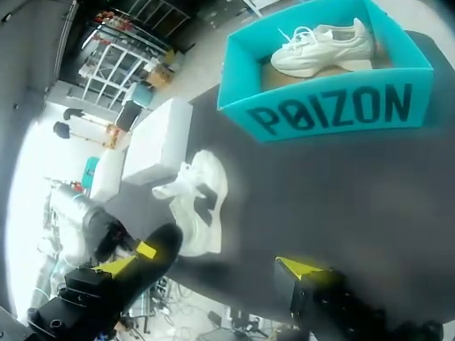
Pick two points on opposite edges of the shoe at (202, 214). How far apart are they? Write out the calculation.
Actual span: about 24.9 cm
Endpoints: (181, 165), (220, 252)
Span in pixels = sqrt((220 - 181)^2 + (252 - 165)^2) = 95 px
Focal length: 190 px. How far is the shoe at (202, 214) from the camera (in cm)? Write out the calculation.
Distance from the camera = focal length * actual span / span in pixels = 190 * 24.9 / 95 = 49.8 cm
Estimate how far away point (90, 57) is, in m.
2.70
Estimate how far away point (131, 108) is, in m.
1.57
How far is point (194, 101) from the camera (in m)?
0.71
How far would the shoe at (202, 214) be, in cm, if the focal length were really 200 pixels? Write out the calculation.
Distance from the camera = focal length * actual span / span in pixels = 200 * 24.9 / 95 = 52.4 cm
